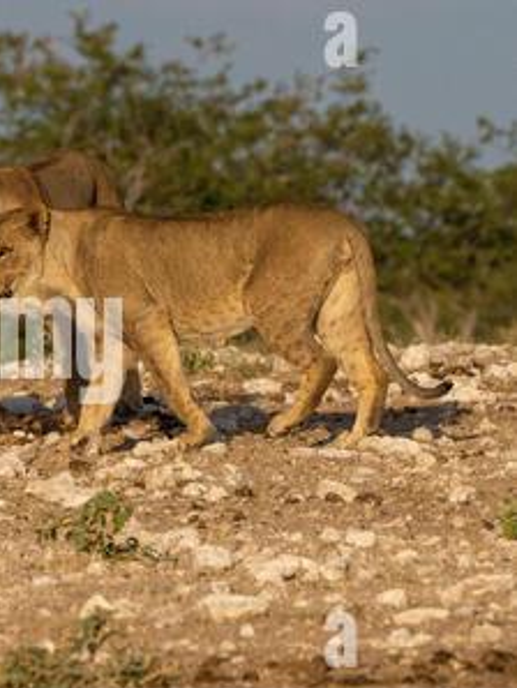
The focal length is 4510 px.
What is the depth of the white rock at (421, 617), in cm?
1561.7
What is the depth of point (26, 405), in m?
26.38
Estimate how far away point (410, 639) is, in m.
15.08
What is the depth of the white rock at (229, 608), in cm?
1589.1
